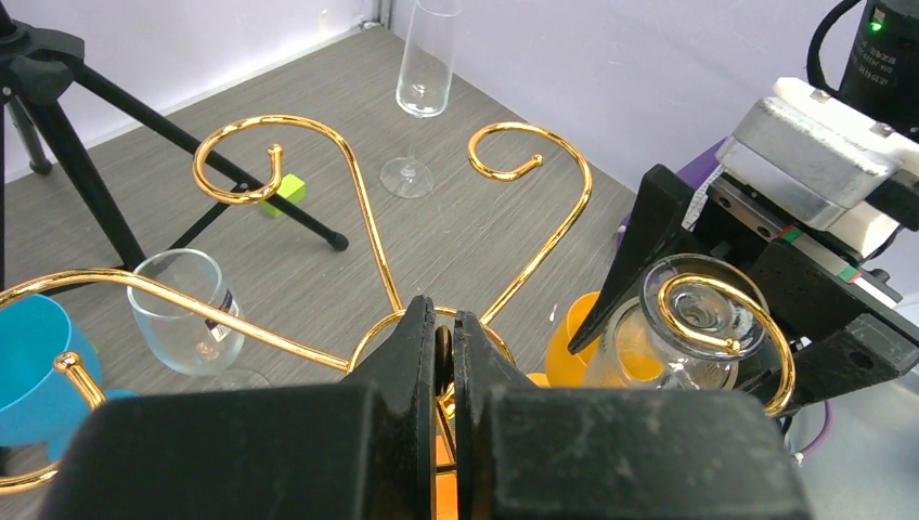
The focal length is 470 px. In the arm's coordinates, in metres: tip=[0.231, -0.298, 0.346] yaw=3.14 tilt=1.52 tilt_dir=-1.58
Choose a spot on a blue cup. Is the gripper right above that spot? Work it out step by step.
Blue cup: at (33, 368)
Spot straight below the gripper: (376, 505)
Error right in the image ≈ -0.258 m
Error up in the image ≈ 0.064 m
Image right, in the arm's axes = (cos(yaw), sin(yaw)) = (cos(3.14), sin(3.14)) = (-1.000, 0.002)
Image up, in the arm's axes = (-sin(yaw), cos(yaw)) = (-0.002, -1.000)
Move = error right * image right + error up * image up = -0.258 * (-1.000, 0.002) + 0.064 * (-0.002, -1.000) = (0.258, -0.065) m
Target = tip + move = (0.231, -0.298) + (0.258, -0.065) = (0.489, -0.363) m
Distance to move = sqrt(0.258^2 + (-0.065)^2) = 0.266 m
Lined up (within 0.02 m)? 0.266 >= 0.02, so no
